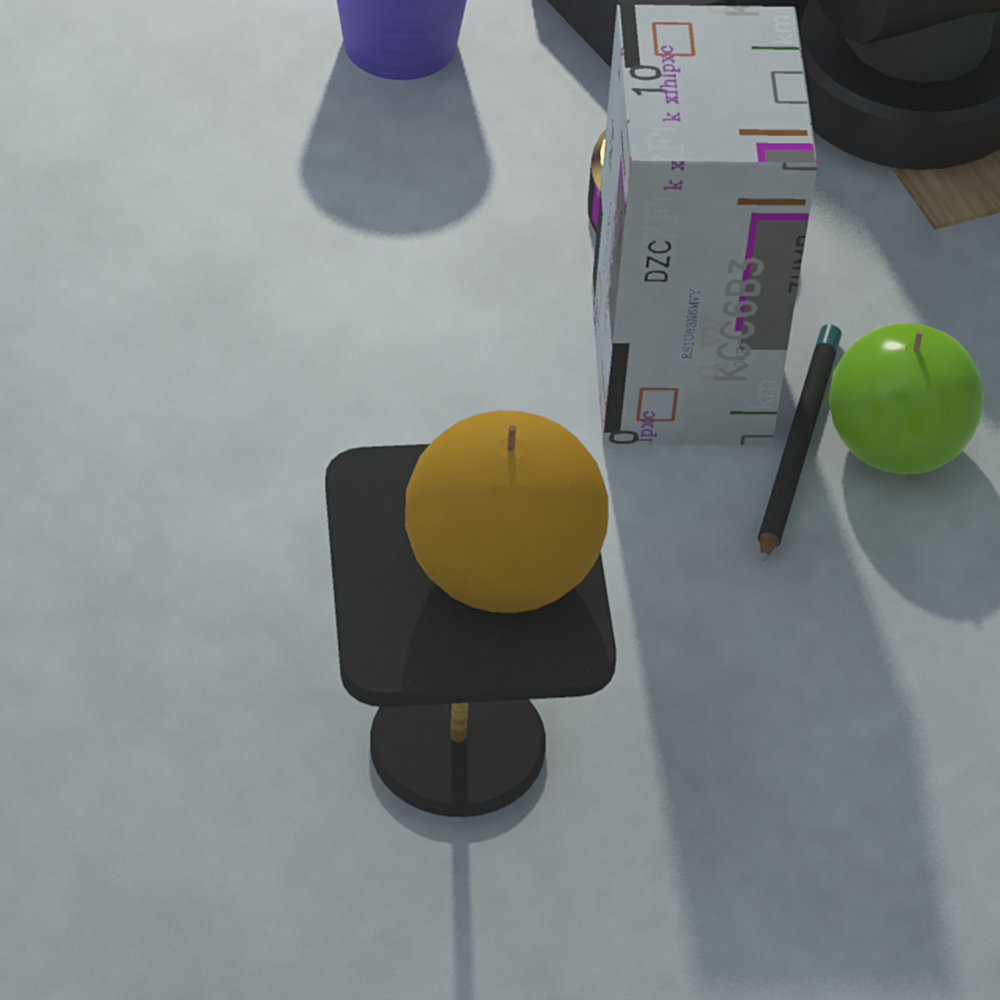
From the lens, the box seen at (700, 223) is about 1.18 m away.
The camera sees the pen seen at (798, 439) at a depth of 1.27 m.
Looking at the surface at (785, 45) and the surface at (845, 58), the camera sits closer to the surface at (785, 45).
